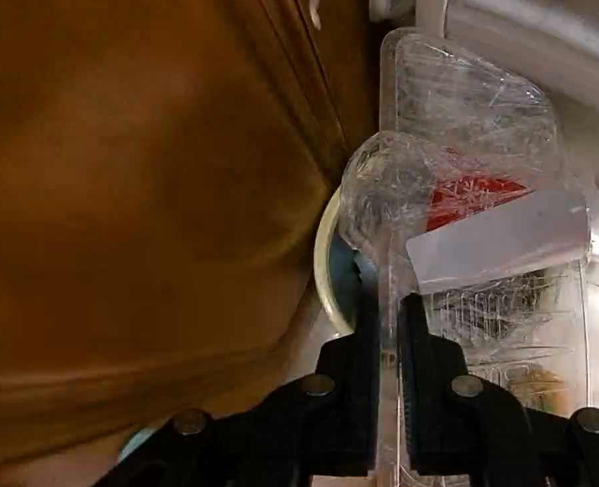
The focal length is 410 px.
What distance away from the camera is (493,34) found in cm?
19.2

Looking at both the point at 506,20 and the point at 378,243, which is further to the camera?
the point at 506,20

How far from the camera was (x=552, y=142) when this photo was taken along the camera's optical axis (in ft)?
0.414

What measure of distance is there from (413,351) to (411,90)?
90 mm

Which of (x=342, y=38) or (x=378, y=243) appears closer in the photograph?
(x=378, y=243)

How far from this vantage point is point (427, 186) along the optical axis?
124 millimetres

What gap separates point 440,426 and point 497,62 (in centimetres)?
23.2

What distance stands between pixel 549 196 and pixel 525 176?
0.011 m

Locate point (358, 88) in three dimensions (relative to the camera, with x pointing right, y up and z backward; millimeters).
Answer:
(46, 127, -319)

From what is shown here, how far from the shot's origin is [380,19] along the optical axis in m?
0.275

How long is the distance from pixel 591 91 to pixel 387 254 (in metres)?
0.181

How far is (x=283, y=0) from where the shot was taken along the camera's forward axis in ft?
0.652

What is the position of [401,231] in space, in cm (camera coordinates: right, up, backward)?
(3.1, 0.4, -12.2)

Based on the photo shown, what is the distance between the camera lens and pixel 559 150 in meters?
0.125

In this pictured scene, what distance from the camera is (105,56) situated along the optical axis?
0.130 metres

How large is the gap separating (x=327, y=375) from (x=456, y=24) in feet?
0.695

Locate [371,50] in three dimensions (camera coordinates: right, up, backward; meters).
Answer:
(0.056, 0.160, -0.311)

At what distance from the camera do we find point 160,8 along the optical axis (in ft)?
0.459

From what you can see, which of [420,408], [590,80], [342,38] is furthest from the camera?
[342,38]

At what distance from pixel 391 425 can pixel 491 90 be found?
12.1cm

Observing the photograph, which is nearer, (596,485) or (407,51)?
(596,485)

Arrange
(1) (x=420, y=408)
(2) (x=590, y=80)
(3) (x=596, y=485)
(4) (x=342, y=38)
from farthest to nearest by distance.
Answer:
(4) (x=342, y=38) > (2) (x=590, y=80) > (1) (x=420, y=408) > (3) (x=596, y=485)

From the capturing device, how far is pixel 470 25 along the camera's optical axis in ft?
0.643
